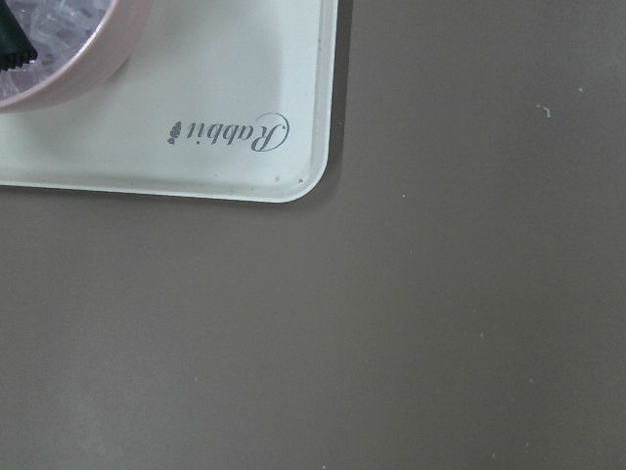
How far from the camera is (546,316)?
0.316 m

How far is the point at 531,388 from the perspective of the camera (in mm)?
320

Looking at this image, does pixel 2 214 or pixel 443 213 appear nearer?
pixel 443 213

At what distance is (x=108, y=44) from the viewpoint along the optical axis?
25.1 cm

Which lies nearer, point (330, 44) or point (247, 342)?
point (330, 44)

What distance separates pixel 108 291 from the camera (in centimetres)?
34.1

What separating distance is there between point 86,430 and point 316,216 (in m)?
0.242

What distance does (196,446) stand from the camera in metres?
0.343

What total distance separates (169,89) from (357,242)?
0.172m

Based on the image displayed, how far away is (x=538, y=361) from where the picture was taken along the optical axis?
31.9cm

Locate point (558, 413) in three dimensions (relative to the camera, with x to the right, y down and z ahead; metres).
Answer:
(0.173, 0.124, 0.320)

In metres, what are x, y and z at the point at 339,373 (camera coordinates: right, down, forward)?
(0.019, 0.099, 0.331)

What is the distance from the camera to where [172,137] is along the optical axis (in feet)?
1.066

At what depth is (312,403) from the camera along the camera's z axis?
334mm

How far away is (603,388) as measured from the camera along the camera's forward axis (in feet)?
1.037

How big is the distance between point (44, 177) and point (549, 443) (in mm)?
412

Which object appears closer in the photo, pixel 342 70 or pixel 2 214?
pixel 342 70

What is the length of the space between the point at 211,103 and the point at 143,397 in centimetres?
22.4

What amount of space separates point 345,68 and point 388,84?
0.105 ft

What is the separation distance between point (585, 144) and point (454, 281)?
0.127 metres

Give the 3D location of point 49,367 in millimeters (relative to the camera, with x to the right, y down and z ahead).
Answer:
(-203, 100, 348)
